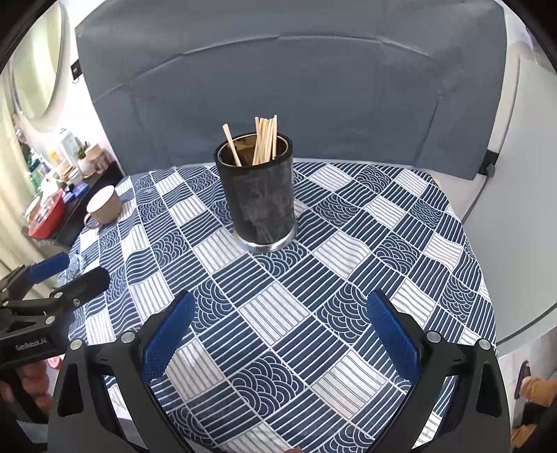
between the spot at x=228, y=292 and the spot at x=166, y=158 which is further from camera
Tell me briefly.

The spot at x=166, y=158 is deeper.

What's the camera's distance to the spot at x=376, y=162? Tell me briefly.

501 mm or so.

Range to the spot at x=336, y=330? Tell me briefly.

I'd estimate 265 mm.

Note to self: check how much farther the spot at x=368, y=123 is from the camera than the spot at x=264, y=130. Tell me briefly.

It's 125 mm farther away.

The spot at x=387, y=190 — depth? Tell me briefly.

I'd say 445 mm.

